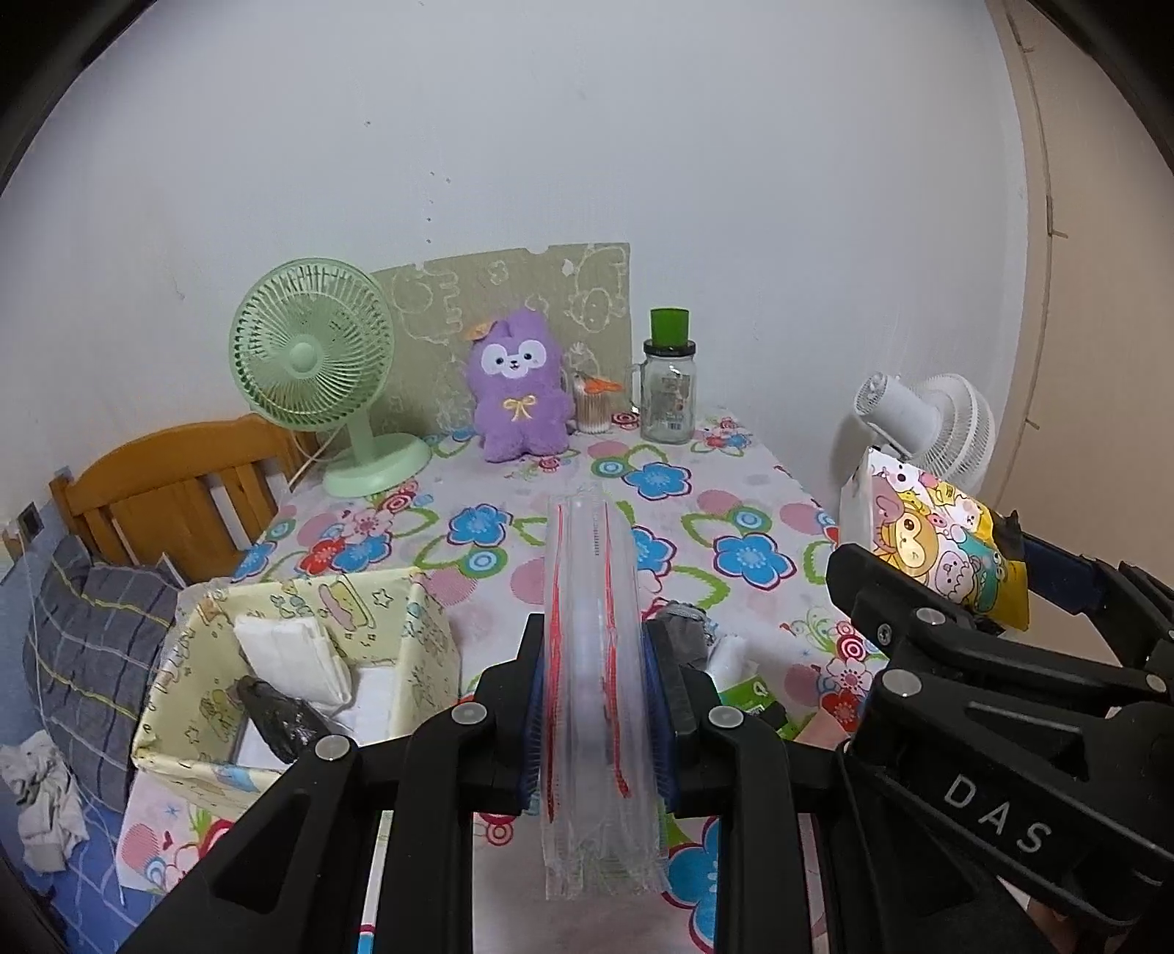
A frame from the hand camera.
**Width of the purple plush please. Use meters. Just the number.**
0.123

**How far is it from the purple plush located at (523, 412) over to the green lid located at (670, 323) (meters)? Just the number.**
0.227

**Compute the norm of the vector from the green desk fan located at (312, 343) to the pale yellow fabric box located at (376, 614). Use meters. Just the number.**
0.326

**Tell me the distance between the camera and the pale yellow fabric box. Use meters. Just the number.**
0.280

